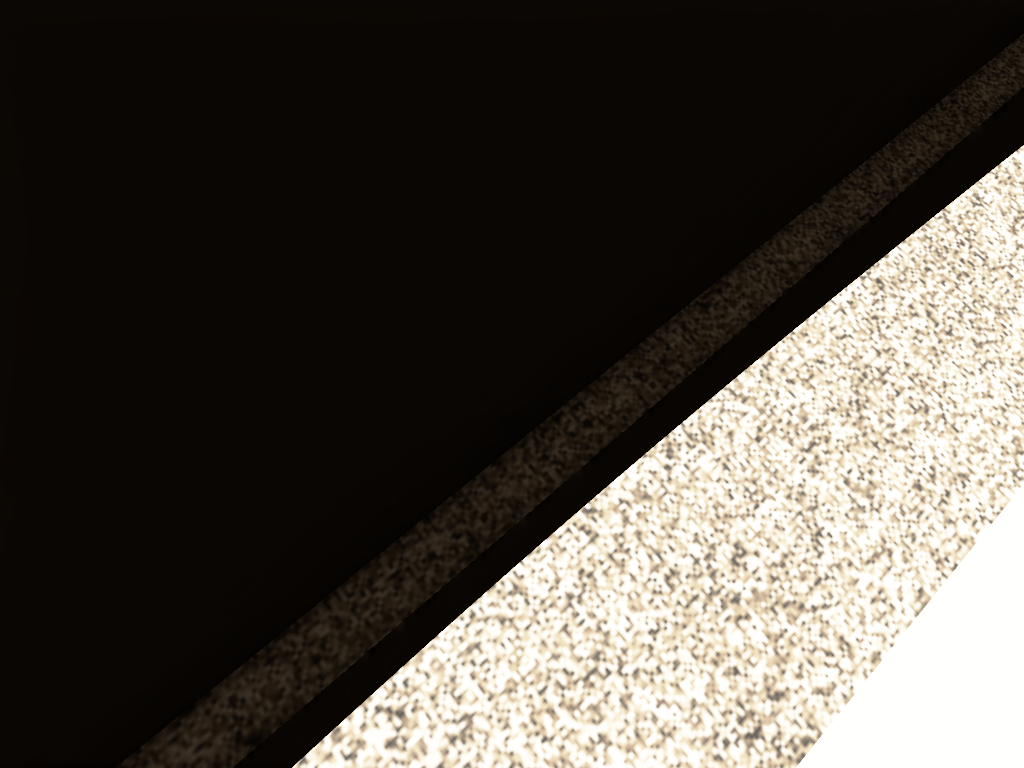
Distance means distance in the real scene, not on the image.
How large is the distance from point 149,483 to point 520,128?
14.9 cm

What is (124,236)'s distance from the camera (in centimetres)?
9.3

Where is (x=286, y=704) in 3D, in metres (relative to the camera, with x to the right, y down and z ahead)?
(-0.253, 0.359, 0.613)

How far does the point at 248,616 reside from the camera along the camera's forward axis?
0.42m

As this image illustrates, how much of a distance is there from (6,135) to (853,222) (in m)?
1.07

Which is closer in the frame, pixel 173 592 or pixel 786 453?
pixel 173 592

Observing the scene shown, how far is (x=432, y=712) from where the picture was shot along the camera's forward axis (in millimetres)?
622

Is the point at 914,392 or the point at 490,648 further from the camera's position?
the point at 914,392

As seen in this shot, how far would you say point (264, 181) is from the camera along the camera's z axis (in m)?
0.10

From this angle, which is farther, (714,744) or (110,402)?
(714,744)

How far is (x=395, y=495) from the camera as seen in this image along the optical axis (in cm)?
44.2

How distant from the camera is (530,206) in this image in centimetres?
19.1

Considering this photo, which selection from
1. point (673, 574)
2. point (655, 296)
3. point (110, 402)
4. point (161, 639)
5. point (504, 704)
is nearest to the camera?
point (110, 402)

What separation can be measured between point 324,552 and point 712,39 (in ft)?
1.34

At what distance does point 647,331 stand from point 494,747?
1.761 feet

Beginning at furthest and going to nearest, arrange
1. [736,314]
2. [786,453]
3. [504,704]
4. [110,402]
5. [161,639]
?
[736,314] > [786,453] > [504,704] > [161,639] > [110,402]

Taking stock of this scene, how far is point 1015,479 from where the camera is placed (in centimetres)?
77.8

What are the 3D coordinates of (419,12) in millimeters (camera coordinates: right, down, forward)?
(-17, -66, 98)

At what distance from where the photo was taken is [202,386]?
14.3 cm

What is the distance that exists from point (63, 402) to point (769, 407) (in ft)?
2.66

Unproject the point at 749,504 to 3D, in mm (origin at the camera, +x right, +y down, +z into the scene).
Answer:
(319, 162, 733)

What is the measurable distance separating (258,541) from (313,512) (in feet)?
0.11

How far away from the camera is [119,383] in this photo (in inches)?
4.75
